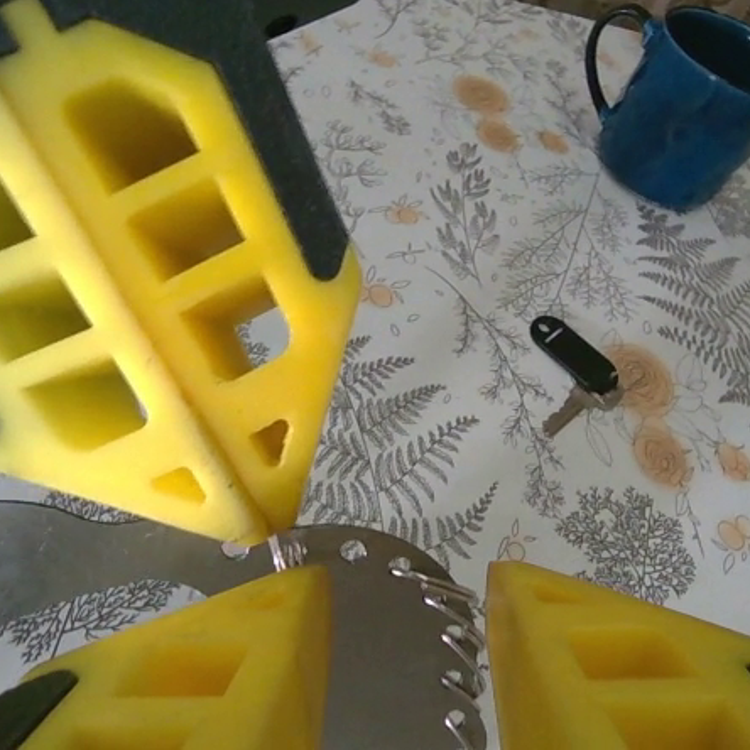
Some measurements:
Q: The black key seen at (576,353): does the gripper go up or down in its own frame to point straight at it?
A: down
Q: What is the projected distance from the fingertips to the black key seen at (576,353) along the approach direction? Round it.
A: 21 cm
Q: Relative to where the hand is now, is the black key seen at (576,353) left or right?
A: right
